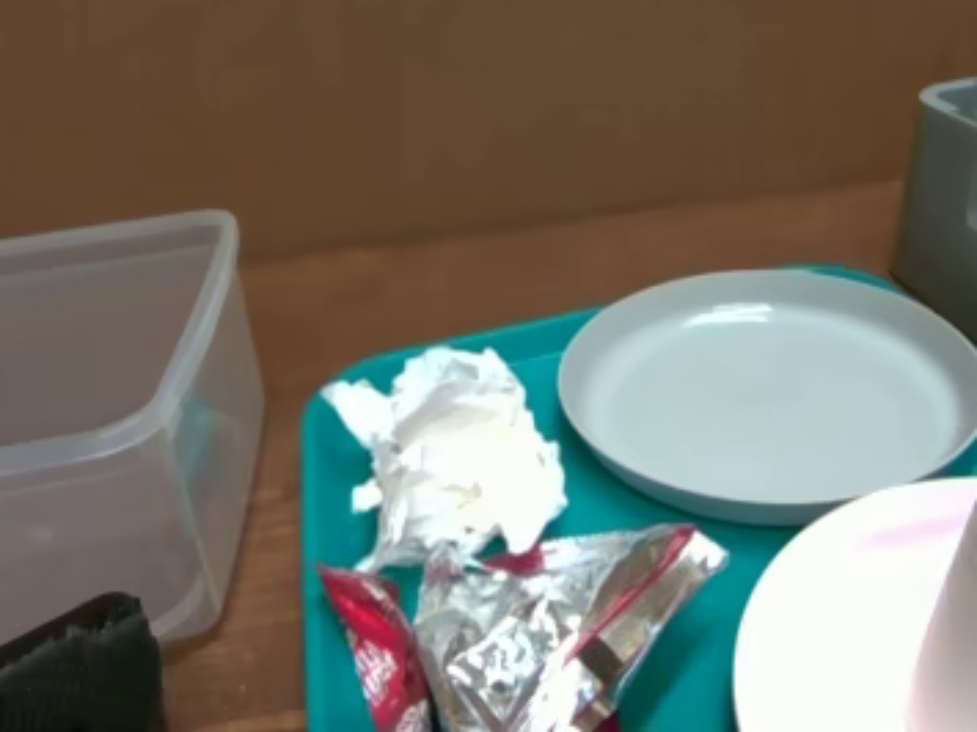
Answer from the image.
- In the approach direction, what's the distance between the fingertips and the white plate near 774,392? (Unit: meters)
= 0.29
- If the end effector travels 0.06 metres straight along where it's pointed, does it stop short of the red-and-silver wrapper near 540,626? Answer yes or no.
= Yes
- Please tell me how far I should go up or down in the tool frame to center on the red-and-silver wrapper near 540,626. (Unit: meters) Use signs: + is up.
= -0.13
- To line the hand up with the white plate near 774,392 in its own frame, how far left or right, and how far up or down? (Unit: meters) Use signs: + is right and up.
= (0.09, -0.14)
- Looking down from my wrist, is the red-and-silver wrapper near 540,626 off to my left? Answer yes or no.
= Yes
